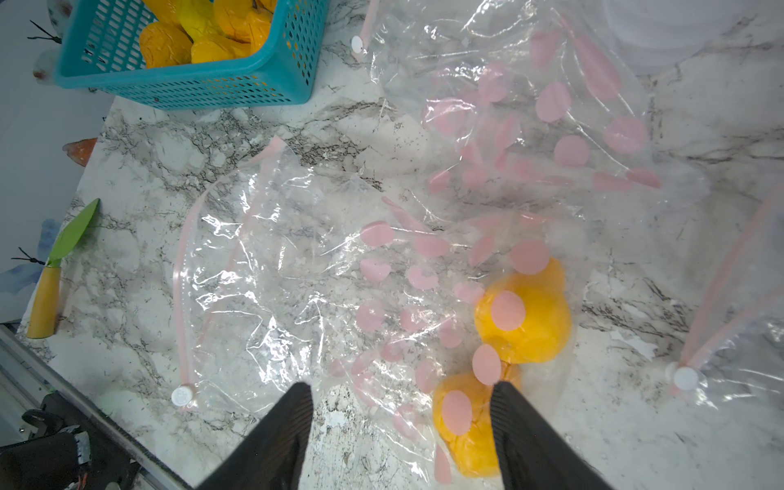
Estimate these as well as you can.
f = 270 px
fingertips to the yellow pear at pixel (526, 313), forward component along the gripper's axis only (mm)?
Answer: Roughly 86 millimeters.
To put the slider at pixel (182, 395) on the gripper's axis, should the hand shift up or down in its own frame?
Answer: To aim directly at the slider at pixel (182, 395), the end effector must shift, in its own frame, down.
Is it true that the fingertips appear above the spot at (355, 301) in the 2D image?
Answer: No.
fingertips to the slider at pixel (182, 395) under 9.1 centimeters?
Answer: No
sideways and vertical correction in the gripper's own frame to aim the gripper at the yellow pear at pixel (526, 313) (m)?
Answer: It's 0.090 meters right and 0.036 meters down in the gripper's frame.
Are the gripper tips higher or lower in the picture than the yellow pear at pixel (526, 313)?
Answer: The gripper tips are lower in the picture.
